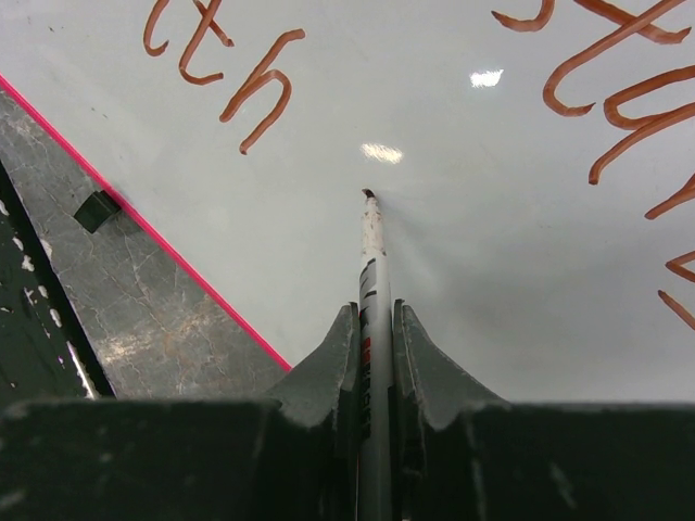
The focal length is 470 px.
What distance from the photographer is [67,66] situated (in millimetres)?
215

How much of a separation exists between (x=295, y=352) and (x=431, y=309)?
9.0 cm

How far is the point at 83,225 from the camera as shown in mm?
258

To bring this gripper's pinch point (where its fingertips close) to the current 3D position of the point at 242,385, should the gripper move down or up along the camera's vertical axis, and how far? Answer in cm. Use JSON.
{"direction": "down", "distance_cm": 6.1}

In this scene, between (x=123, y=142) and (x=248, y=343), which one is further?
(x=248, y=343)

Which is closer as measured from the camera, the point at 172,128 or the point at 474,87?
the point at 474,87

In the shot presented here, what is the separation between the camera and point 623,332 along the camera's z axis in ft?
0.539

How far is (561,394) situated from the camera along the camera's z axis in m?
0.193

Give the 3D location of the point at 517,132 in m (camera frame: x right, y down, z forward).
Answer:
(0.053, -0.040, 0.143)

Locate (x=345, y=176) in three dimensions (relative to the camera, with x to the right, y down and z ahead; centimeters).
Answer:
(0.0, -3.2, 18.1)

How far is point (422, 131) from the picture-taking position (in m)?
0.157

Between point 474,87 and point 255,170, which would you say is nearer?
point 474,87

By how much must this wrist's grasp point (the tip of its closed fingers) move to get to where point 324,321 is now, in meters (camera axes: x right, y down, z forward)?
(-0.022, 0.013, 0.084)

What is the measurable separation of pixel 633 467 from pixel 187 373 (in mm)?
294

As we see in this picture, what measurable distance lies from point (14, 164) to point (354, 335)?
0.252 metres

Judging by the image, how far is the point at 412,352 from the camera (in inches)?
3.86

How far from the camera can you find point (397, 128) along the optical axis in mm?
160

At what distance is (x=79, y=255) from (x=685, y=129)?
0.294 metres

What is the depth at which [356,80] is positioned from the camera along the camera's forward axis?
158 millimetres

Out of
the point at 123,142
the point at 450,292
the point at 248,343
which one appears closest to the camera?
the point at 450,292

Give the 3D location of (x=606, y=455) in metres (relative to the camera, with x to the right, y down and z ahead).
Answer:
(0.017, 0.013, 0.030)

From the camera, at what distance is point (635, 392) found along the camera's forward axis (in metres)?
0.176

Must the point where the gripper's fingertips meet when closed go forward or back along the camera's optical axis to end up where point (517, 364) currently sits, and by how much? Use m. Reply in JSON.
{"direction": "forward", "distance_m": 0.046}

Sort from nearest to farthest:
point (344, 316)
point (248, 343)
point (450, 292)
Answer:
point (344, 316) < point (450, 292) < point (248, 343)

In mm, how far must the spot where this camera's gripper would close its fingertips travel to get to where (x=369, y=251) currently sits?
22

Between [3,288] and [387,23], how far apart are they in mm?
262

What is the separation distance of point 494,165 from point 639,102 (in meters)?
0.045
